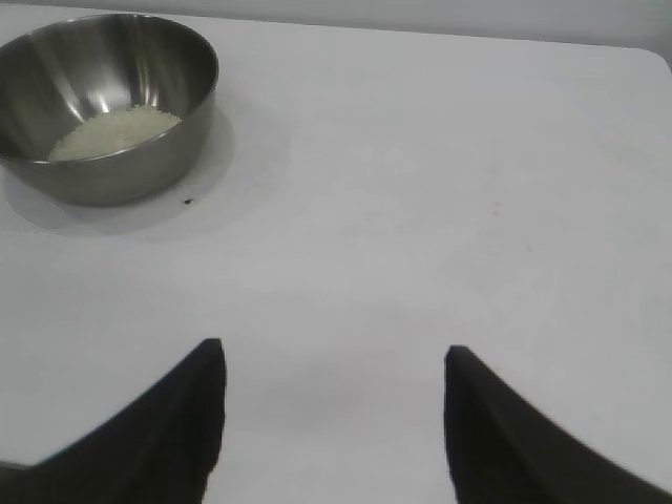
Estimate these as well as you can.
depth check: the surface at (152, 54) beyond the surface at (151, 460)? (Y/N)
Y
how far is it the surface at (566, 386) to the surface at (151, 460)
roughly 312 millimeters
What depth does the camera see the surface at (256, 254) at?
Estimated at 393 millimeters.
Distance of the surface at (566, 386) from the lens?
Somewhere near 333 millimeters.
